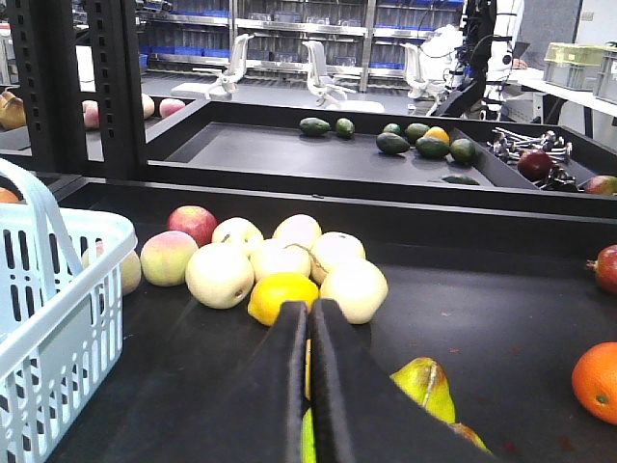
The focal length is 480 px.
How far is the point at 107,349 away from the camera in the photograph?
1.546 ft

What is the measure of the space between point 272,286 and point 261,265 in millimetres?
64

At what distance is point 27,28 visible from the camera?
30.50 inches

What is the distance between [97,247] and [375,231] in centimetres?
46.8

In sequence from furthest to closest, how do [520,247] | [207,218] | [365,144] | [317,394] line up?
[365,144], [520,247], [207,218], [317,394]

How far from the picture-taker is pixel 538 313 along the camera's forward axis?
0.657m

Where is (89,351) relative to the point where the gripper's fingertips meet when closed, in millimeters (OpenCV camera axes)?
(-195, 91, 313)

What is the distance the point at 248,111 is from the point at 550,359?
4.114 ft

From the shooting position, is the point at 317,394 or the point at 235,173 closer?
the point at 317,394

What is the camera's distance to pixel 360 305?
57.2 centimetres

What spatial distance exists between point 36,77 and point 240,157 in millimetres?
525

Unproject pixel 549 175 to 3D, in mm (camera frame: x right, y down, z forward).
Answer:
(587, -101, 1162)

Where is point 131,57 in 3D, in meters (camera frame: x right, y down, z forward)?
(-0.302, -0.276, 0.832)

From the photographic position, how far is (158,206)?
2.755ft

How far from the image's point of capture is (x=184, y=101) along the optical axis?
1607mm

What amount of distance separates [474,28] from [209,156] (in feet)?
5.514

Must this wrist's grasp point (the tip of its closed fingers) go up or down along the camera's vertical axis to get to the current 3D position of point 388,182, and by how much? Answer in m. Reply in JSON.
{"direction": "up", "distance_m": 0.095}

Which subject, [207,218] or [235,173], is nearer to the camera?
[207,218]

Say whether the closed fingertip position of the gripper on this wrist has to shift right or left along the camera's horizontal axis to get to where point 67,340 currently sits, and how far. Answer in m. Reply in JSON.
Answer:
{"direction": "left", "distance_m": 0.191}

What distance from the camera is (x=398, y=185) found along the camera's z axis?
909 millimetres

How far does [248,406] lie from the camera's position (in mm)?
72

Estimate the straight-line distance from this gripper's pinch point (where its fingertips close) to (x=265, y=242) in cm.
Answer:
54.9

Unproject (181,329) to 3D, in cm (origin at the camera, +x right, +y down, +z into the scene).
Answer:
(-15.0, 13.6, 57.7)

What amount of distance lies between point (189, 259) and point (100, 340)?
0.587 feet

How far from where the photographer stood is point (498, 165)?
3.817ft

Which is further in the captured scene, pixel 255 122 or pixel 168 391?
pixel 255 122

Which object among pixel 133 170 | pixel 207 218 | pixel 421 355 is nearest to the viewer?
pixel 421 355
